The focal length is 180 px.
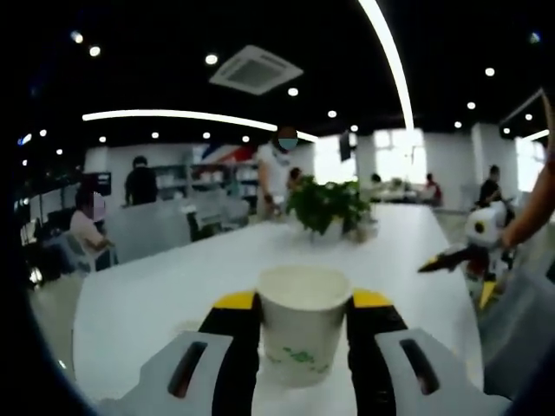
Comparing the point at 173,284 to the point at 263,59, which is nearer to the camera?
the point at 173,284

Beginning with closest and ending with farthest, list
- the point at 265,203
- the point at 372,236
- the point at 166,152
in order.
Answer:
1. the point at 372,236
2. the point at 265,203
3. the point at 166,152

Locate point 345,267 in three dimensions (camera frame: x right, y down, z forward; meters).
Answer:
(0.162, 0.180, 0.579)

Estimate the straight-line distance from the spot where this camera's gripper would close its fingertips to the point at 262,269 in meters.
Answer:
0.520

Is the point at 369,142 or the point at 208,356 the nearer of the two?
the point at 208,356

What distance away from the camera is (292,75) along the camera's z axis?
1.976 metres

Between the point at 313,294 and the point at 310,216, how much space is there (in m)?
0.706

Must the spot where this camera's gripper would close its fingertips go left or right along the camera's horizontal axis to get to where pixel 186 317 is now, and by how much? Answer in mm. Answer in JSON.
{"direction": "left", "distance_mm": 263}

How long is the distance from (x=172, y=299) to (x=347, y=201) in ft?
2.420

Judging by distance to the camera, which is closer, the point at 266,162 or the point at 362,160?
the point at 266,162

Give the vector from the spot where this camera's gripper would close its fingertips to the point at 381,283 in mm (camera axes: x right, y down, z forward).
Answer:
(241, 148, 326)

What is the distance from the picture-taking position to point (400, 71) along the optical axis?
1.666 metres

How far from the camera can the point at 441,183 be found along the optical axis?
3.782 meters

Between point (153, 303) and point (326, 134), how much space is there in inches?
224.01

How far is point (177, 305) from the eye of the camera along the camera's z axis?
372 mm

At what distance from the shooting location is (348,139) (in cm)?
194.8

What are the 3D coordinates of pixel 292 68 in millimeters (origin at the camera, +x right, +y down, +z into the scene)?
(-48, -1807, 1805)

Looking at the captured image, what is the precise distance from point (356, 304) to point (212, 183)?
18.068 feet

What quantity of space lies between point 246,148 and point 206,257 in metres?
5.684

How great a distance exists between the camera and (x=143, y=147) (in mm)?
3249

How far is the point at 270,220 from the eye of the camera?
4.672 ft

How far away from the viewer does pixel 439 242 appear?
0.656m

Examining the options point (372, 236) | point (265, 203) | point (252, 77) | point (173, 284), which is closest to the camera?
point (173, 284)

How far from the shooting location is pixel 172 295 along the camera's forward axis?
1.350 feet

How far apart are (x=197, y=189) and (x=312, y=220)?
4.764 metres

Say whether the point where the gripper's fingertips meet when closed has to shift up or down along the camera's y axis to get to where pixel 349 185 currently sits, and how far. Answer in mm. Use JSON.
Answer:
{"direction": "up", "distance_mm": 175}

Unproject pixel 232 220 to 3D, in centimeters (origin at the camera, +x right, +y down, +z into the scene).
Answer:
(-100.0, 12.1, 279.3)
